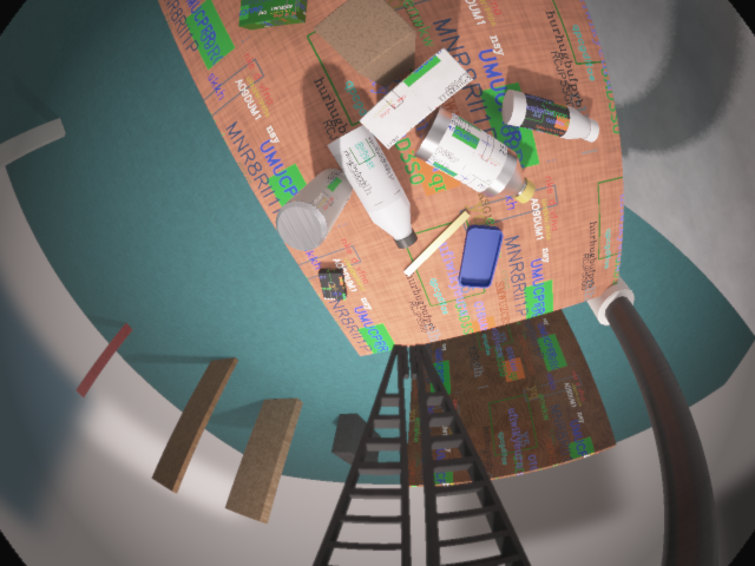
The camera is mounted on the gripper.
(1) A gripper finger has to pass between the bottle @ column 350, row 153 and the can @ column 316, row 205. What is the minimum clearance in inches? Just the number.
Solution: 0.2
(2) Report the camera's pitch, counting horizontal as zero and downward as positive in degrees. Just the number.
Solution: 53
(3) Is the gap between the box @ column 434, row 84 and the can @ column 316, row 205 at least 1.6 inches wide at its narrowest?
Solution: yes
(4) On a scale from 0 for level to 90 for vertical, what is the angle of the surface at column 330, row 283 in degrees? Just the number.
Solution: 0
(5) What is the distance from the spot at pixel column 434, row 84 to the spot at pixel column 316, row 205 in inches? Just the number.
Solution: 5.8
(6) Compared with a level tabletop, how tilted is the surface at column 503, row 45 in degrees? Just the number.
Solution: 0
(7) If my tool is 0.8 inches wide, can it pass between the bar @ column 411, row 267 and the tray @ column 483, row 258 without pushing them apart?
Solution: no
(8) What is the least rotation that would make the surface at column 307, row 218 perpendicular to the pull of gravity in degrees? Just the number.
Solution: 1
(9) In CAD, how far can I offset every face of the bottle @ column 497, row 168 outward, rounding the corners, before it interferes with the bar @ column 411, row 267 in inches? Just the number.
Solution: 1.7
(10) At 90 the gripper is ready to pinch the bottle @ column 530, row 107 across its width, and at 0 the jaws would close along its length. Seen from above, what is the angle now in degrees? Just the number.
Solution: 2
